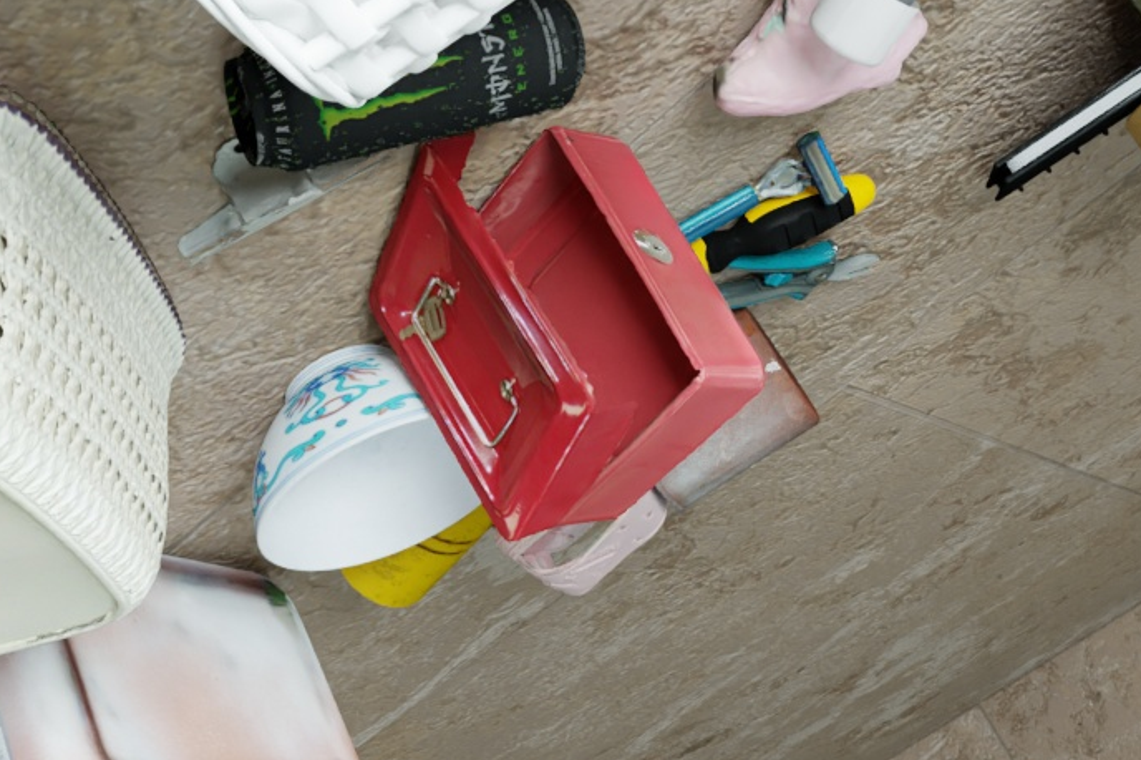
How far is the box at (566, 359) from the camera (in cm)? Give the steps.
Edges: (425, 144), (637, 501)
Physical size parallel to the image plane ≈ 19.3 cm
Size in the image = √((637 − 425)² + (501 − 144)²) = 415 px
Focal length ≈ 1520 px
Depth = focal length × physical size ÷ size in the image = 1520 × 19.3 ÷ 415 = 70.7 cm
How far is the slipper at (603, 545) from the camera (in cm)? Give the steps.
Edges: (517, 564), (668, 510)
Physical size parallel to the image plane ≈ 10.1 cm
Size in the image = √((668 − 517)² + (564 − 510)²) = 160 px
Depth = focal length × physical size ÷ size in the image = 1520 × 10.1 ÷ 160 = 96.0 cm
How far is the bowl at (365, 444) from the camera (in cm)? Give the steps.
Edges: (257, 546), (444, 438)
Physical size parallel to the image plane ≈ 11.3 cm
Size in the image = √((444 − 257)² + (546 − 438)²) = 216 px
Depth = focal length × physical size ÷ size in the image = 1520 × 11.3 ÷ 216 = 79.5 cm
